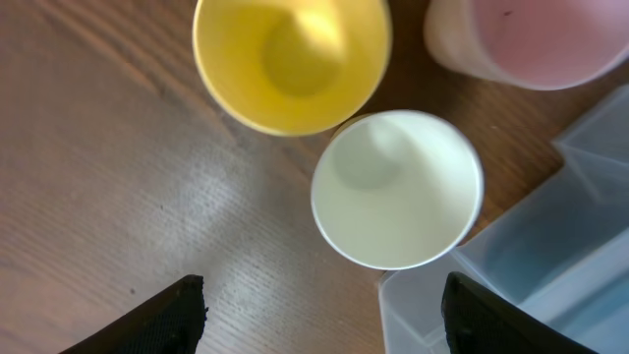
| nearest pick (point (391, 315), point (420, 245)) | point (420, 245) |
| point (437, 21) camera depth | 16.7 centimetres |
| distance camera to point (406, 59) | 20.8 centimetres |
